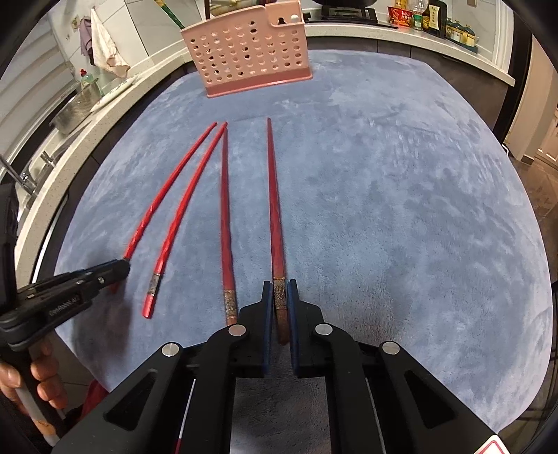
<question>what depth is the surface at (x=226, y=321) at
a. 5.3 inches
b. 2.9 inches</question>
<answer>a</answer>
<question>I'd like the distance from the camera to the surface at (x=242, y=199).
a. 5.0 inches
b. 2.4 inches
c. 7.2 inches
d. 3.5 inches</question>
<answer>c</answer>
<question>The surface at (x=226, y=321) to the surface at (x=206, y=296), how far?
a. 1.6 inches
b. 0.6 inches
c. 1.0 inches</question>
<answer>c</answer>
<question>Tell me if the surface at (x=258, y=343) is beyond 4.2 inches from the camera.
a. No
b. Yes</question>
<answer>a</answer>
